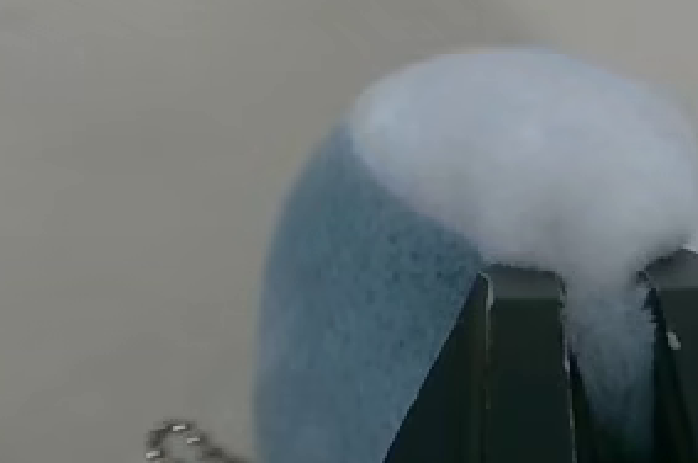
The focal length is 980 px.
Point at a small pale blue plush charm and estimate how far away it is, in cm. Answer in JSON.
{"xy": [524, 158], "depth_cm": 9.4}
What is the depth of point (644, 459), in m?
0.076
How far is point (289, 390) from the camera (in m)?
0.105
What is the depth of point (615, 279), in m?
0.086
